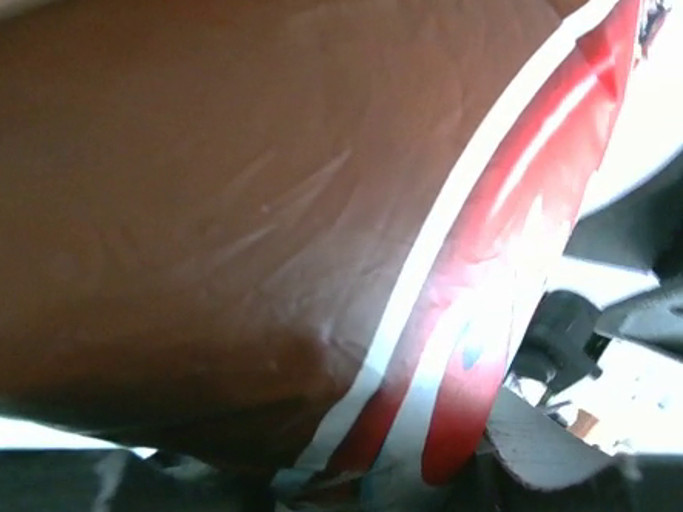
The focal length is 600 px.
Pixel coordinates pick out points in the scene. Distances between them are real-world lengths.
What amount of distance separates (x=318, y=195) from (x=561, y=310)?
501 mm

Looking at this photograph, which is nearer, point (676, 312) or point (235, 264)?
point (235, 264)

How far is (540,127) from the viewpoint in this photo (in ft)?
0.275

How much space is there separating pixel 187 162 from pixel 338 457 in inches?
1.55

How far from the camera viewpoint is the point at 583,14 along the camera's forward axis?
8.7cm

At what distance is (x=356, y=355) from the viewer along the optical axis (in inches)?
2.80

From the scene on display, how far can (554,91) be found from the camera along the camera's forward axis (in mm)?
85

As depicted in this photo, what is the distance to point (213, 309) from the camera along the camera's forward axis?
2.71 inches

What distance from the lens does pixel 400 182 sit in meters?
0.075

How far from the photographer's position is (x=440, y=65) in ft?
0.261

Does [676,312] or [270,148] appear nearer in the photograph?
[270,148]

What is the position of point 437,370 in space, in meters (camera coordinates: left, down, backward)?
(-0.012, 0.015, -0.075)

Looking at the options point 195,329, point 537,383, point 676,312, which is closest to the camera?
point 195,329

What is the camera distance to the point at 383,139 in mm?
76

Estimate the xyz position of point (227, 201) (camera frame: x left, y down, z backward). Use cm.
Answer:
(1.3, -0.6, -7.1)

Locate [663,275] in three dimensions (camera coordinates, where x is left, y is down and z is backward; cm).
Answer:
(-19.8, 1.2, -35.3)

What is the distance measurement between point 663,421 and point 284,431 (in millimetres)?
540

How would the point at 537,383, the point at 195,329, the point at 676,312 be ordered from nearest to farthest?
the point at 195,329 < the point at 676,312 < the point at 537,383

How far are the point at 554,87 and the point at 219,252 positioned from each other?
53mm

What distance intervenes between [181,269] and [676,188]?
1.115 feet

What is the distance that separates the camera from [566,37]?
8.6 cm

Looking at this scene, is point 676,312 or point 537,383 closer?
point 676,312
